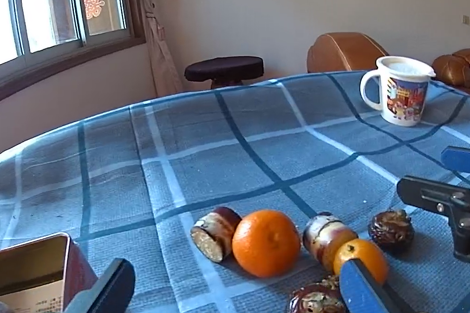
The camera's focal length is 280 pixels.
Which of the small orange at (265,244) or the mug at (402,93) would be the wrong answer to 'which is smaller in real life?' the mug
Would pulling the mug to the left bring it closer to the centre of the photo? yes
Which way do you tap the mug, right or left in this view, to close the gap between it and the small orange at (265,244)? left
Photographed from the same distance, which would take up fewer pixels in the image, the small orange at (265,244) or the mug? the small orange
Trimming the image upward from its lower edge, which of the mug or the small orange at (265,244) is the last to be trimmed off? the mug
